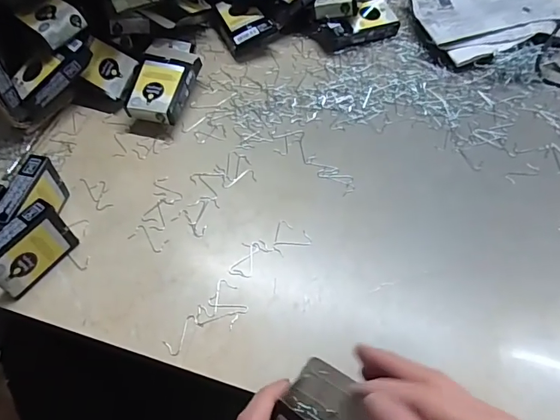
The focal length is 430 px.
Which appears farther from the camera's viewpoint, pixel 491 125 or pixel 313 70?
pixel 313 70

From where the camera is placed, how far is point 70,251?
0.386 metres

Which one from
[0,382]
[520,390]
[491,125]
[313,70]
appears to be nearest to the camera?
[520,390]

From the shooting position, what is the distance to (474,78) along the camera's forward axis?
52.2cm

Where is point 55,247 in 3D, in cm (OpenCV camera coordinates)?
(-19.8, 3.4, 36.9)

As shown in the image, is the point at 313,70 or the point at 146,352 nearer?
the point at 146,352

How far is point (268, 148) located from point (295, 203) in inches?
2.96

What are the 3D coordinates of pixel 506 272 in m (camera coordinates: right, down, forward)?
(0.197, 0.056, 0.390)

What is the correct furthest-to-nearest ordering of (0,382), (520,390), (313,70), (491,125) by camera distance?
(313,70), (491,125), (0,382), (520,390)

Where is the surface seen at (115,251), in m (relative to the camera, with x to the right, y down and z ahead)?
(-0.152, 0.038, 0.390)

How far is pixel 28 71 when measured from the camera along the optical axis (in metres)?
0.451

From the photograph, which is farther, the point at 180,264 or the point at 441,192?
the point at 441,192

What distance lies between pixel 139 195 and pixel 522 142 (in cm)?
39.9

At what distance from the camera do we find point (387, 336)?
0.353 meters

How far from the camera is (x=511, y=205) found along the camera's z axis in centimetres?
42.7

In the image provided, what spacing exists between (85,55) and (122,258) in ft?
0.756

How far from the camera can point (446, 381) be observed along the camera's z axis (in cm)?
25.5

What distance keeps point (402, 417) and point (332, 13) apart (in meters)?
0.467

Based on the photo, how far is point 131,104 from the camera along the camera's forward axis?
0.459m

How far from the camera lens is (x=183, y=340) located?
1.134ft

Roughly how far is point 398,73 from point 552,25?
0.594 ft

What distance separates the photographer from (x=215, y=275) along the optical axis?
0.376m

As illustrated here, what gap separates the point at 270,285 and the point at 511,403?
0.659ft
